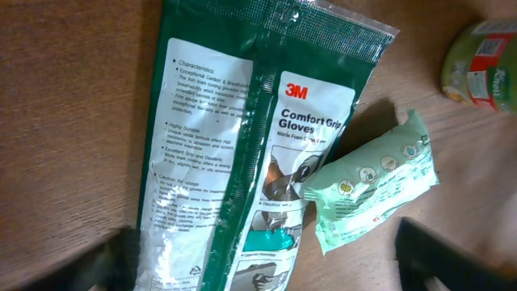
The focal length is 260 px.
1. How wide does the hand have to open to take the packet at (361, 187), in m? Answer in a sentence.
The width of the packet at (361, 187) is 0.059 metres.
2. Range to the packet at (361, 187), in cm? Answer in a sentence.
The packet at (361, 187) appears at a camera distance of 18.5 centimetres.
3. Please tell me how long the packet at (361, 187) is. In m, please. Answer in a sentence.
Lengthwise, the packet at (361, 187) comes in at around 0.101 metres.
